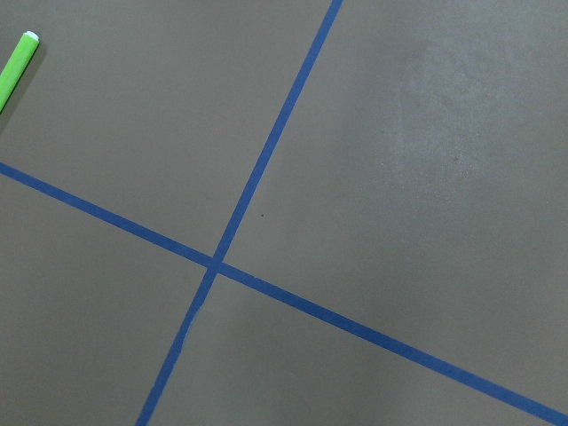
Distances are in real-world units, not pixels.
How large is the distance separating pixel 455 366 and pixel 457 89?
0.236 m

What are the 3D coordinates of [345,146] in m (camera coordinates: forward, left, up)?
(0.369, -0.055, 0.058)

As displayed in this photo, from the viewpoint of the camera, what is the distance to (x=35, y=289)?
0.386 meters

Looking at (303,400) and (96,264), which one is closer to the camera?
(303,400)

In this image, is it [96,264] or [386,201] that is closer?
[386,201]

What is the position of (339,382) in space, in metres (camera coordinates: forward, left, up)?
(0.332, -0.045, -0.138)

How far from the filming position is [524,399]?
0.311m

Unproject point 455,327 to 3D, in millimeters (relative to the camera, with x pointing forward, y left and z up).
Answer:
(327, -137, -93)

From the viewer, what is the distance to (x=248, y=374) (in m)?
0.343

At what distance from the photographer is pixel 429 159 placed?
356 millimetres

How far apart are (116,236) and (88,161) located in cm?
8.3

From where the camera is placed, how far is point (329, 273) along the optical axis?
0.349 meters

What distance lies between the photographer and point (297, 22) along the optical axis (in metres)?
0.399

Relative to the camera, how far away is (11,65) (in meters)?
0.421

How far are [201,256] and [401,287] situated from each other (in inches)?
6.88

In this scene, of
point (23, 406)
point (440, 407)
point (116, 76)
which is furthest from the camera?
point (116, 76)

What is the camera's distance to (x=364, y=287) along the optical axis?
13.50 inches

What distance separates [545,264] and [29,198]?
1.545ft

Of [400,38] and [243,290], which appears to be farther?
[400,38]

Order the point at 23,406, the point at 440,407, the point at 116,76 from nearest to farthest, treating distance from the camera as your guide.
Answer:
the point at 440,407 < the point at 23,406 < the point at 116,76

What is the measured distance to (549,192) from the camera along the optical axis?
337 millimetres

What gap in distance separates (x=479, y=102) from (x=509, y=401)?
246 mm

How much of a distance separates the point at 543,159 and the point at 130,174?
36.9 cm
